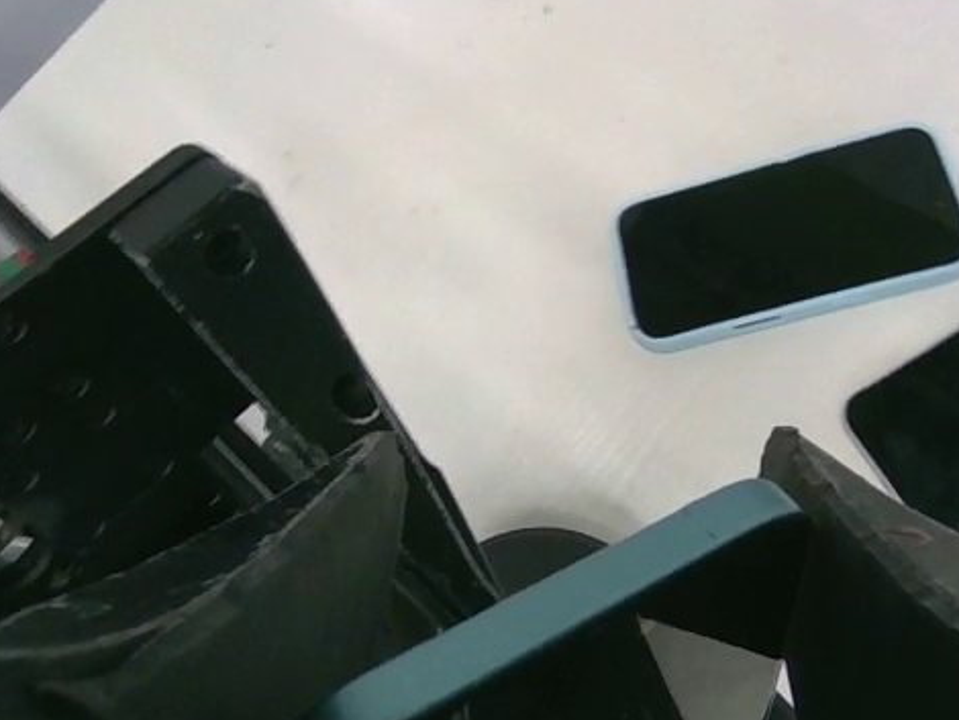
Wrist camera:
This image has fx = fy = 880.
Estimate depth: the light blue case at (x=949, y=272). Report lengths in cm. I'd estimate 37.0cm.
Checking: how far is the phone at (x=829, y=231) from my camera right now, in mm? 389mm or so.
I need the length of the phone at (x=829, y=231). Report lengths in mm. Roughly 150mm.
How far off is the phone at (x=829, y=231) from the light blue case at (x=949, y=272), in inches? It's about 2.1in.
